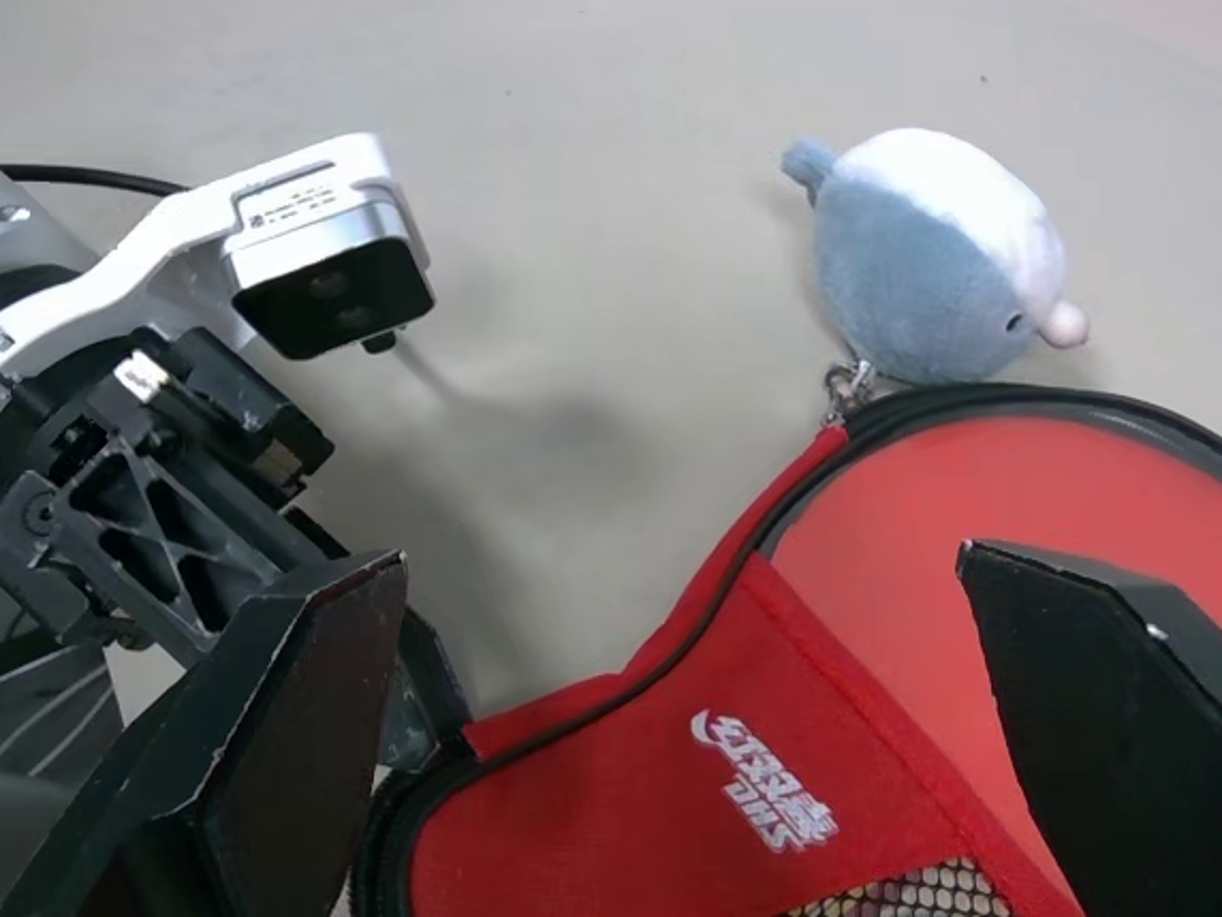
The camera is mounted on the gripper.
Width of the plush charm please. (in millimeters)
The real-world width of the plush charm is close to 63 mm.
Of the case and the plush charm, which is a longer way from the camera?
Between the case and the plush charm, the greater distance from the camera belongs to the plush charm.
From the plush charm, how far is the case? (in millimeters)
The segment joining the plush charm and the case has a length of 129 mm.
